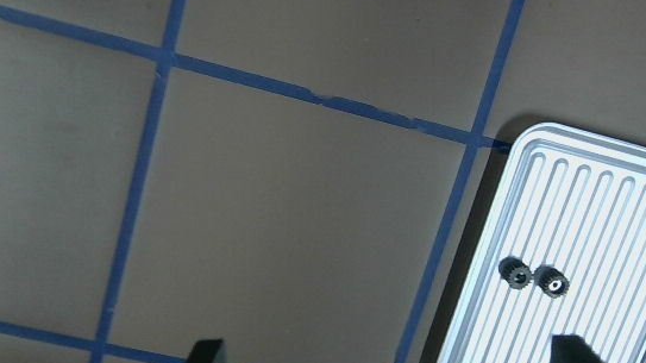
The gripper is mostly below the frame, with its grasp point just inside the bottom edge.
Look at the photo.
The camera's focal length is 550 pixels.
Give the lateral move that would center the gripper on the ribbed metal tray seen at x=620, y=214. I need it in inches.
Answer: Right by 8.4 inches.
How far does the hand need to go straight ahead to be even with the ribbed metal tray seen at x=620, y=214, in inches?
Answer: 11.5 inches.
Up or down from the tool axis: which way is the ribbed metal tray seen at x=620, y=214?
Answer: Down.
